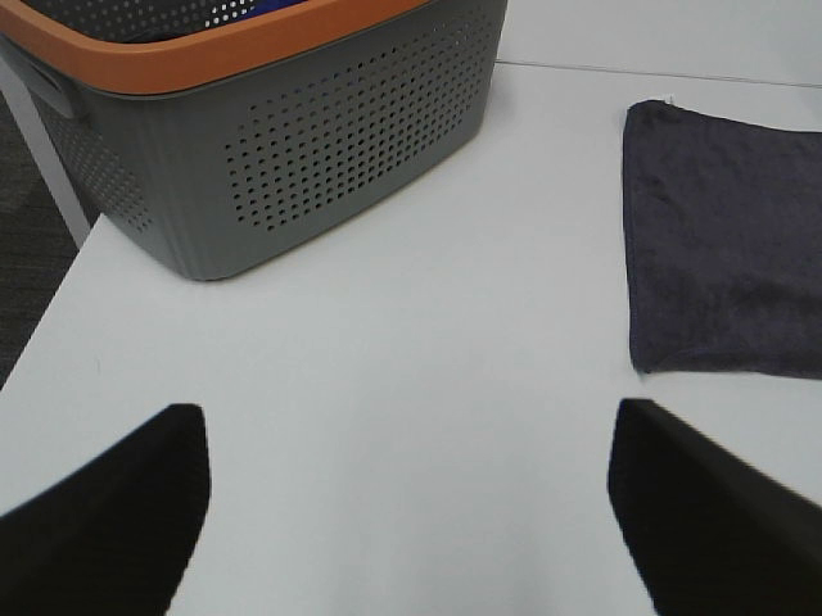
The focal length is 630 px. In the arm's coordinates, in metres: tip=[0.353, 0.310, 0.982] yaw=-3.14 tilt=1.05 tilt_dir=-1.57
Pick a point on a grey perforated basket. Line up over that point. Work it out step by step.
Grey perforated basket: pixel (221, 173)
Going straight down, the gripper lands: below the picture
Gap right in the picture ≈ -0.114 m
Gap up in the picture ≈ 0.253 m
Picture right, in the arm's axes = (cos(yaw), sin(yaw)) = (cos(-3.14), sin(-3.14)) = (-1.000, -0.002)
Picture up, in the arm's axes = (-sin(yaw), cos(yaw)) = (0.002, -1.000)
Move = gap right * picture right + gap up * picture up = -0.114 * (-1.000, -0.002) + 0.253 * (0.002, -1.000) = (0.115, -0.253) m
Goal = tip + move = (0.353, 0.310) + (0.115, -0.253) = (0.468, 0.057) m
Length of the move = sqrt(0.115^2 + (-0.253)^2) = 0.278 m
Lined up before the move (within 0.02 m)? 0.278 >= 0.02, so no
